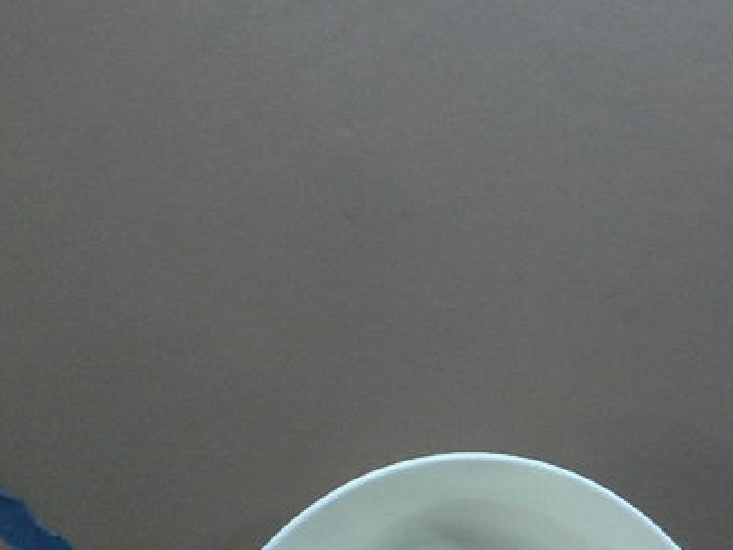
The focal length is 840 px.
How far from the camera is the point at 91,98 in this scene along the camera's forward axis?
0.867 ft

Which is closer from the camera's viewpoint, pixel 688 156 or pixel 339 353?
pixel 339 353

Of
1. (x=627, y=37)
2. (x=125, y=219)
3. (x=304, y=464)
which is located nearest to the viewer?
(x=304, y=464)

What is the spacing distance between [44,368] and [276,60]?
0.12 meters

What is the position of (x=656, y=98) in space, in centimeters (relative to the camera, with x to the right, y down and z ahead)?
(9.4, -5.7, 26.8)

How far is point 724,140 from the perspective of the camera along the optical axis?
263 millimetres

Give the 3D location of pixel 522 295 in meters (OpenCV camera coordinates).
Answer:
(0.046, 0.006, 0.247)

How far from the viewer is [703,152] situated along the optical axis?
0.859ft

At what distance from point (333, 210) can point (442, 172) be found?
3.5 cm

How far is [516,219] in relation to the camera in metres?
0.25

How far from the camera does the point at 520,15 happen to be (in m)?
0.28

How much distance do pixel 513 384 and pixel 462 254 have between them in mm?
42

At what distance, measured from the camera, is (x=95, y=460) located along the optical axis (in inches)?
9.08

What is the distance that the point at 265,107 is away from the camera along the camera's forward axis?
264 millimetres

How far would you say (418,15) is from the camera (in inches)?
10.86

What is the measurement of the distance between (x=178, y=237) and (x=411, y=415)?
8.5cm

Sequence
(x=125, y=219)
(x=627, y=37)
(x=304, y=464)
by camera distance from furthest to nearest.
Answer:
(x=627, y=37), (x=125, y=219), (x=304, y=464)

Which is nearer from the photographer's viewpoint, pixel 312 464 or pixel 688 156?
pixel 312 464

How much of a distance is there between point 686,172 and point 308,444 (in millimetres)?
144

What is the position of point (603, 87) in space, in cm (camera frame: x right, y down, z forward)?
(7.7, -6.1, 26.9)

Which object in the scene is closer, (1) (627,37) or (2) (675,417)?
(2) (675,417)

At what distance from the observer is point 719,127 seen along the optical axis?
26.5 cm

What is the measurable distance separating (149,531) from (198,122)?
12.0 centimetres
